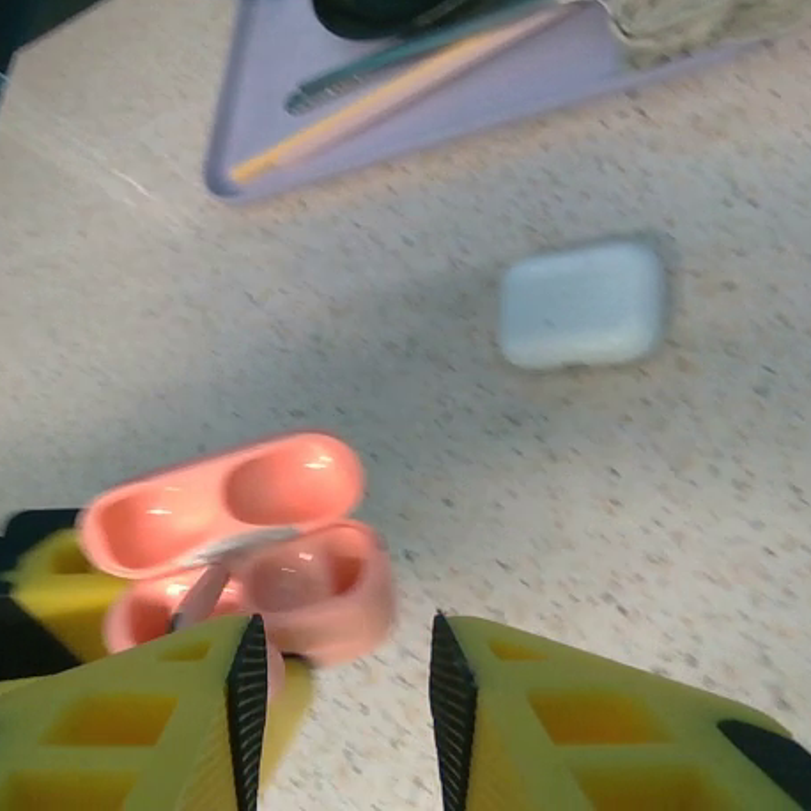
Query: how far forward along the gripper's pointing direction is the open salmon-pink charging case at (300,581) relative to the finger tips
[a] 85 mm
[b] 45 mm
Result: [b] 45 mm
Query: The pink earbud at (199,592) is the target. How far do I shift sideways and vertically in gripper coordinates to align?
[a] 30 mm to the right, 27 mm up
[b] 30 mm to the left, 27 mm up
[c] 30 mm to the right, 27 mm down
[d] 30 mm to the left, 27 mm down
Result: [d] 30 mm to the left, 27 mm down
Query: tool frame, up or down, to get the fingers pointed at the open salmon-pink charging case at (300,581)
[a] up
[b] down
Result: [b] down
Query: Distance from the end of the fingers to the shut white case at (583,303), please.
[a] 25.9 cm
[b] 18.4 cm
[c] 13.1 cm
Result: [b] 18.4 cm
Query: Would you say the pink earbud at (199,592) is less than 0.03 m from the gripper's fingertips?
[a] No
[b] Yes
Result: [a] No
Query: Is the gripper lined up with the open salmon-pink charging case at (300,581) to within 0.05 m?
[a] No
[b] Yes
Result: [b] Yes
